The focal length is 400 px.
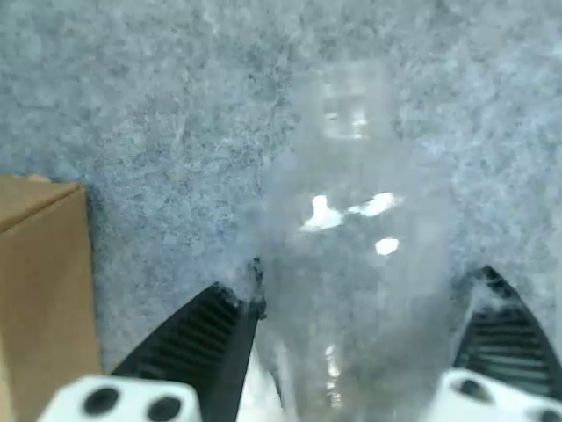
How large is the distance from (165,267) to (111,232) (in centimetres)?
1.9

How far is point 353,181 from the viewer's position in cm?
10.6

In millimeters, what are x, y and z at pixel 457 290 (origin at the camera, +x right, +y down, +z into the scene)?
(51, 23, 114)

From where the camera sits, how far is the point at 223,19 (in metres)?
0.096

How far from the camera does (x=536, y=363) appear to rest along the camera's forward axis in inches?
3.01

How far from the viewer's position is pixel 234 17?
96 mm

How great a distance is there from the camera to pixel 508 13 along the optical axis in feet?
0.300

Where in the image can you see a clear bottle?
[352, 203]

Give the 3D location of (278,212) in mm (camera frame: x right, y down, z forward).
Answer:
(0, 1, 111)

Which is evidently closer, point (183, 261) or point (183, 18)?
point (183, 18)

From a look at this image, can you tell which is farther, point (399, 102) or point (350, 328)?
point (350, 328)

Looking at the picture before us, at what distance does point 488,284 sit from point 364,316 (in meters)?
0.036

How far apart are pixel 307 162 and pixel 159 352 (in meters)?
0.059

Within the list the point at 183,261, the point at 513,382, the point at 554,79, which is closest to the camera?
the point at 513,382

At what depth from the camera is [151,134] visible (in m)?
0.107

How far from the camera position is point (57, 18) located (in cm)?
9.9

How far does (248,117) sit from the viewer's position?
10.3cm

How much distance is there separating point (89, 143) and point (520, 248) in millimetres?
121
